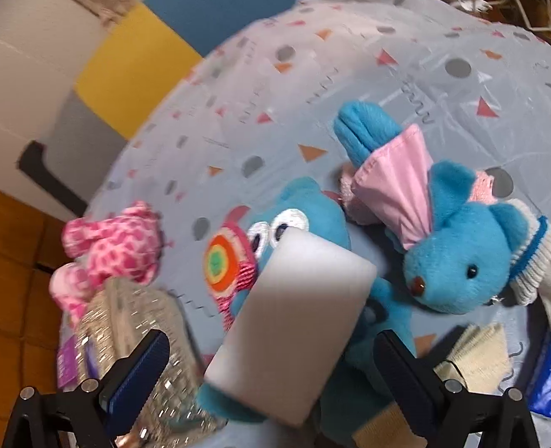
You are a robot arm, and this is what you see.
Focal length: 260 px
Prompt: Which object, pixel x=215, y=265 or pixel x=376, y=346, has more distance to the camera?
Response: Pixel x=215, y=265

Prompt: Depth estimate for pixel x=370, y=295, please. [inches] Roughly is fine. Spell it out.
Response: Six inches

Prompt: Pixel x=162, y=212 is less than 10 inches from camera, true? Answer yes or no.
Response: No

Prompt: What's the distance from my viewpoint to pixel x=199, y=381? [inches] Roughly is fine. Spell it out.
Response: Eight inches

Prompt: Depth reading at pixel x=277, y=217? [inches] Roughly is fine. Spell it out.
Response: Seven inches

